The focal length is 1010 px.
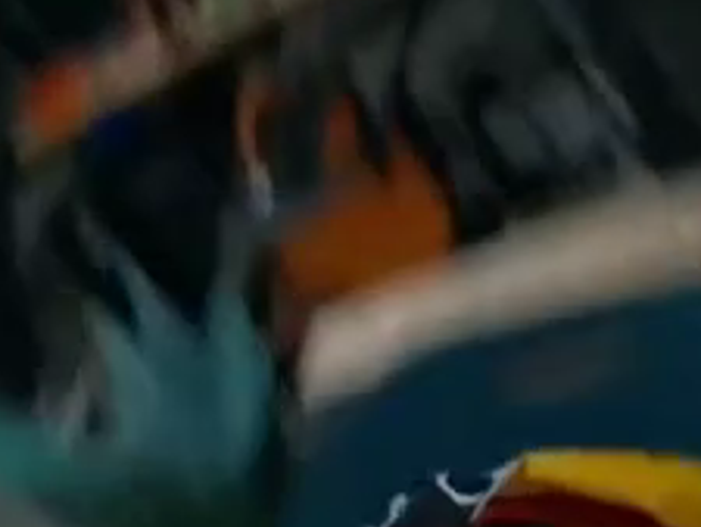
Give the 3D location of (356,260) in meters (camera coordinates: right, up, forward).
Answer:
(0.015, 0.003, 2.250)

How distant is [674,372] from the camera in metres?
0.415

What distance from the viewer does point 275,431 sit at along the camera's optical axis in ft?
1.332

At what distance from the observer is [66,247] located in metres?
2.867

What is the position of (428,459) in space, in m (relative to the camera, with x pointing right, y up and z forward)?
(0.036, -0.092, 0.465)

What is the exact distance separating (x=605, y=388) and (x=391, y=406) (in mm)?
97

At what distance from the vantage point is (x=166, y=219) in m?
2.803

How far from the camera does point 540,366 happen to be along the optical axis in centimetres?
44.7

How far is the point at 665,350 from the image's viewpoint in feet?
1.349

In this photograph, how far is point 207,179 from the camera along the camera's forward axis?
2.781 metres

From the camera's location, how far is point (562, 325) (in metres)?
0.433

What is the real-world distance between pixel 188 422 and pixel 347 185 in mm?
1810

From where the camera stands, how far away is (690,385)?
411 millimetres

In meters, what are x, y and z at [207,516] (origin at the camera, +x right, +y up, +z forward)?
(-0.055, -0.097, 0.381)
